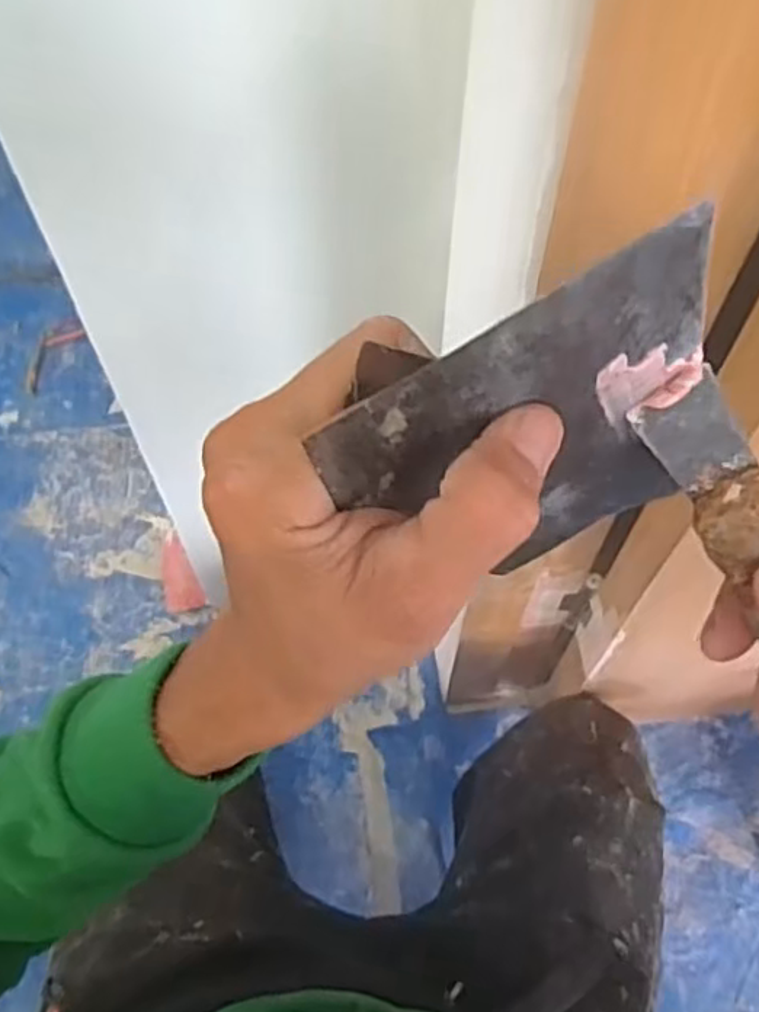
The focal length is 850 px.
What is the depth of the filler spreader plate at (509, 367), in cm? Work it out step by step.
Edges: (309, 461), (711, 229)
Real size: about 12.2 cm
Size in pixels = sqrt((711 - 309)^2 + (461 - 229)^2) = 464 px
Distance = focal length * real size / size in pixels = 850 * 12.2 / 464 = 22.3 cm
